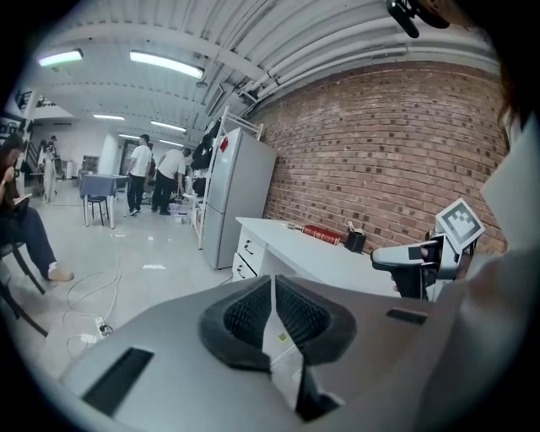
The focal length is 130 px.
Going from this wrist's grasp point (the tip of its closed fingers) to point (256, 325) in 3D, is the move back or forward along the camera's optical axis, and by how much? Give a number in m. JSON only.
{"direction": "back", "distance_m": 0.032}

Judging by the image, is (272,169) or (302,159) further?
(272,169)

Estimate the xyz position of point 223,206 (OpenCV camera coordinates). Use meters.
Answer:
(-0.444, -0.087, 1.186)

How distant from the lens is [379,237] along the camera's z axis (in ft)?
2.238

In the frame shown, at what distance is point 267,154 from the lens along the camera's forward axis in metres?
1.333

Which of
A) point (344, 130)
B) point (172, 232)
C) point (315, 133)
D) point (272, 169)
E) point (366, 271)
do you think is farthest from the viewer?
point (172, 232)

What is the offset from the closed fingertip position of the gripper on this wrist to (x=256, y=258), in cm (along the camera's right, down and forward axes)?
(-9.0, 21.9, 66.2)

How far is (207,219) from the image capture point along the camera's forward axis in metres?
1.457

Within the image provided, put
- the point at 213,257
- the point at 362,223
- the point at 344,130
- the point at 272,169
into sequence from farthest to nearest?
the point at 272,169
the point at 213,257
the point at 344,130
the point at 362,223

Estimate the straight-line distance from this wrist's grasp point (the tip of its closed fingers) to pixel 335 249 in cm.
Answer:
71.9

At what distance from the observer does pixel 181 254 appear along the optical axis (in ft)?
4.637

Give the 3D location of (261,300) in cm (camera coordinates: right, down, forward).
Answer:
(-0.6, 6.8, 8.9)

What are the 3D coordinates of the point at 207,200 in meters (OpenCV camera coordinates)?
(-0.787, -0.189, 1.517)

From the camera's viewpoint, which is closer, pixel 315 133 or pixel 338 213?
pixel 338 213

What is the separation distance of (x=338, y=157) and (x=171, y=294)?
1.826 m

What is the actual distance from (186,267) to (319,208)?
4.925 feet

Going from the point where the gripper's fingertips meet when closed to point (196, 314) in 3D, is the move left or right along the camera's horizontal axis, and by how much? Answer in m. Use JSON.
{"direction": "left", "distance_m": 0.046}

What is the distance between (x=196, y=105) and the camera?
2390 millimetres

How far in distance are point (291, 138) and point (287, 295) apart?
5.312 ft

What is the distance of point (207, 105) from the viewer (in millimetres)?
2380

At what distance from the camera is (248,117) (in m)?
2.334

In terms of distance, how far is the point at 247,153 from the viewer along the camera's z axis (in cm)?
118.4

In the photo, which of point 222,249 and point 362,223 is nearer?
point 362,223

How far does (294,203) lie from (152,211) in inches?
130.34

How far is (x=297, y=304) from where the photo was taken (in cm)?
7.7

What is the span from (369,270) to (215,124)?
2.087 meters

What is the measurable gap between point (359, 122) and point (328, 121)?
1.034ft
